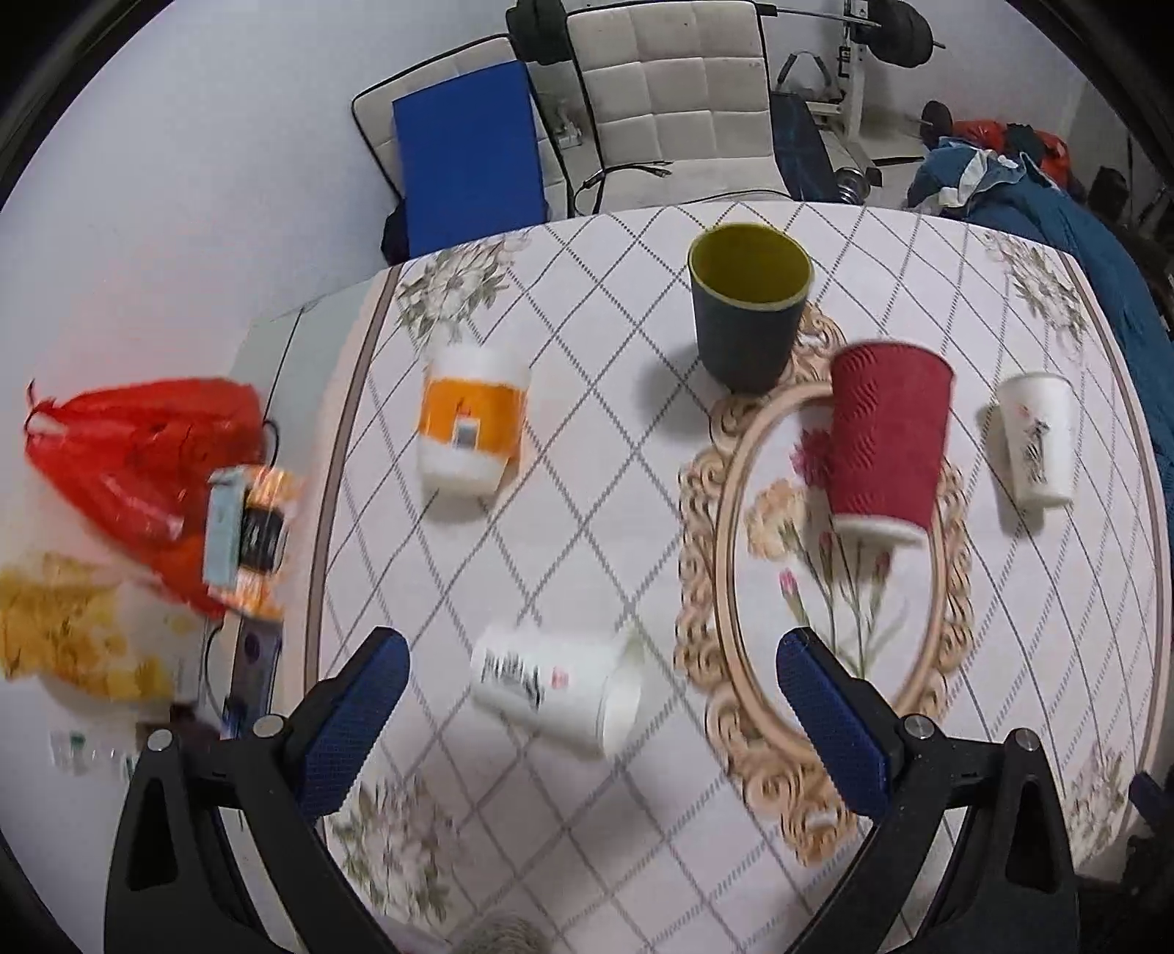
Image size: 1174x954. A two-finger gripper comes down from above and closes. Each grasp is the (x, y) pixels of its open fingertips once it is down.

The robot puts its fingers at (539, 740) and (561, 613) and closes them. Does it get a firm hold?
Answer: Yes

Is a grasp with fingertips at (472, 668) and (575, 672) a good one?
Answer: No

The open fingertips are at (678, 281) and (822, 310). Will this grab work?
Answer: Yes

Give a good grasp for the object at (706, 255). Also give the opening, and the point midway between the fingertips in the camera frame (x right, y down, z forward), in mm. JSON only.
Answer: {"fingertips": [[675, 287], [823, 306]], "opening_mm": 90, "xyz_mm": [94, -120, 234]}

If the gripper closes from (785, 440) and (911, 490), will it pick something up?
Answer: No

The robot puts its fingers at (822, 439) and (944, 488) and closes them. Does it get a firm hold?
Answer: Yes

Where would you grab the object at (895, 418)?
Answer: [[825, 428], [947, 473]]

